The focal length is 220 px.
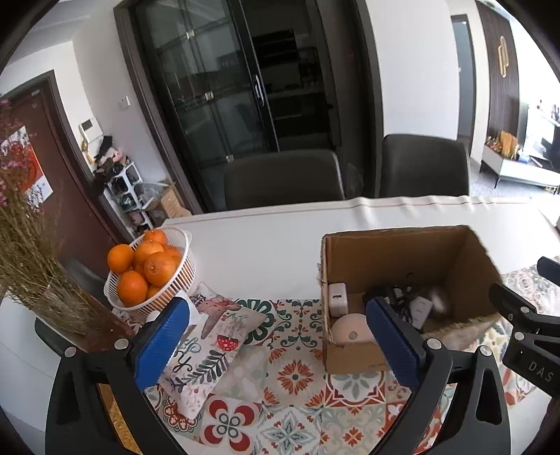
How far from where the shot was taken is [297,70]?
2505 millimetres

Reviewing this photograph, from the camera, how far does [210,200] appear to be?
5.973ft

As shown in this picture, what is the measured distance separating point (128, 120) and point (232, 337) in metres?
1.758

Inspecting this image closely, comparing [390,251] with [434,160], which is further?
[434,160]

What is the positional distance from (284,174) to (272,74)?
3.010 m

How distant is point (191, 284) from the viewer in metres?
0.466

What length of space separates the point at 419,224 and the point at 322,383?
422mm

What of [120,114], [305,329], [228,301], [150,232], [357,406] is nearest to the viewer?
[357,406]

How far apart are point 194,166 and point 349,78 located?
135.2cm

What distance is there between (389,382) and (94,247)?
218.8 centimetres

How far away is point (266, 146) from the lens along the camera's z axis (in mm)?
1425

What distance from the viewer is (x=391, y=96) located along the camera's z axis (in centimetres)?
94.6

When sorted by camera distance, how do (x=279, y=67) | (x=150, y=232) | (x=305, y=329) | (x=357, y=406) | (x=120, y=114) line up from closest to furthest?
(x=357, y=406) → (x=305, y=329) → (x=150, y=232) → (x=120, y=114) → (x=279, y=67)

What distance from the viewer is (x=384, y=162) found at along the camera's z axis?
668mm

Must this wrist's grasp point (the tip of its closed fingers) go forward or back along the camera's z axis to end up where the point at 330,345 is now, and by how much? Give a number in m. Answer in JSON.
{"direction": "forward", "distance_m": 0.044}

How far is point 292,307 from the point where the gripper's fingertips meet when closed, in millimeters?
266

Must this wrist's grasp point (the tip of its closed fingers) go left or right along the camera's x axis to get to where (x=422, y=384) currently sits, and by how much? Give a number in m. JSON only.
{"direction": "right", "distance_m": 0.046}

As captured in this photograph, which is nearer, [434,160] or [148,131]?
[434,160]

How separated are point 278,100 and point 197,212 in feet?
7.006

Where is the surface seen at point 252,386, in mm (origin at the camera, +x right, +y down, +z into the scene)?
(-40, 237, 282)

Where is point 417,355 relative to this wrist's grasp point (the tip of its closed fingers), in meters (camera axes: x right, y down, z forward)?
(0.052, 0.008, -0.073)

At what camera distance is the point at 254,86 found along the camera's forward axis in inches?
43.75

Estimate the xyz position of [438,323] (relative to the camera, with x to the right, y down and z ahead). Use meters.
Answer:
(0.269, 0.143, 0.264)

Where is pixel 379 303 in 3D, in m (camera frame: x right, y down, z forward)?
(0.053, 0.034, 0.099)

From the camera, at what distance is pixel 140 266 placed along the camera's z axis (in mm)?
389

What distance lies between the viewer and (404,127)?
3.510ft

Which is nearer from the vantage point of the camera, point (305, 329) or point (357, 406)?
point (357, 406)
